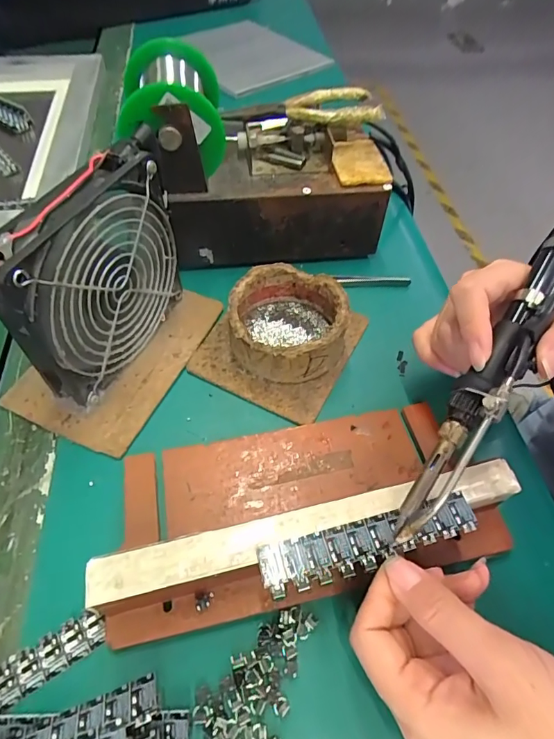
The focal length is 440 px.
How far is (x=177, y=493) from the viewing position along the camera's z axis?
0.262 meters

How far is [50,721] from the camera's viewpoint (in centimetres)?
19.3

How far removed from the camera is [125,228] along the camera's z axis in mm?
258

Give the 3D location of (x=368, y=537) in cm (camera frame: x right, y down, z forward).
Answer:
(4.5, 8.1, 21.7)

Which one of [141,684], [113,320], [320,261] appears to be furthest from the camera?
[320,261]

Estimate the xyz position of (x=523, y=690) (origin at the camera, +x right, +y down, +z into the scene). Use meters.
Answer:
(0.087, 0.112, 0.156)

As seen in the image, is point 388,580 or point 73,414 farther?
point 73,414

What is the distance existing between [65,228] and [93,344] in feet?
0.243

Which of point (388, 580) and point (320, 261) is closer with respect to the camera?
point (388, 580)

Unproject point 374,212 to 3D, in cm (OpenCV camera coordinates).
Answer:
(7.9, -12.7, 35.4)

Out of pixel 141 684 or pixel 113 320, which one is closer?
pixel 141 684

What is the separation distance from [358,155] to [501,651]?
341 millimetres

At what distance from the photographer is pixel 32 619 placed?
230 mm

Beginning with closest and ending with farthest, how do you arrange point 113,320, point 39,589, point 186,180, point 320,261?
point 39,589 → point 113,320 → point 186,180 → point 320,261

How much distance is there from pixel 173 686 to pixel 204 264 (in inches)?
11.48

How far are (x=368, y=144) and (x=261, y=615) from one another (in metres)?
0.352

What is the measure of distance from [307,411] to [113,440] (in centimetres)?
12.7

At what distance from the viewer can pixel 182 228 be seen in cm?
34.4

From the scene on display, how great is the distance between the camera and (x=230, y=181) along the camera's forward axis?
1.115 feet

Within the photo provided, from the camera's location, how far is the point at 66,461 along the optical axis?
280 millimetres

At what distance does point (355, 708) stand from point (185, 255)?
31.7 cm

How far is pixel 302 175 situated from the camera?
34.6cm

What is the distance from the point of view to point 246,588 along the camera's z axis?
0.231 meters
